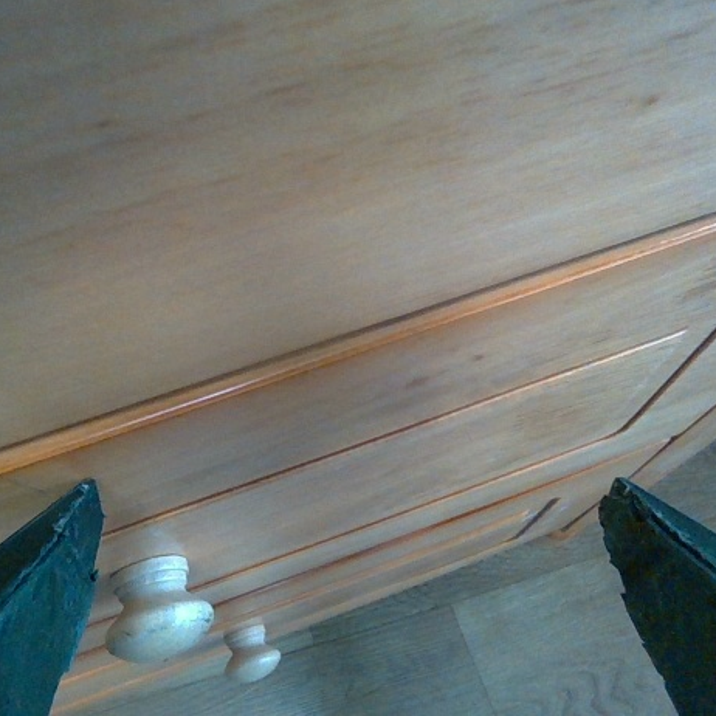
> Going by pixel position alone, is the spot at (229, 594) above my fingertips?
no
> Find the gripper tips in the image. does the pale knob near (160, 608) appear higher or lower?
lower
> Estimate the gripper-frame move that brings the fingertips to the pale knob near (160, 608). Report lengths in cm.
3.4 cm to the left, 3.9 cm down, 0.7 cm forward
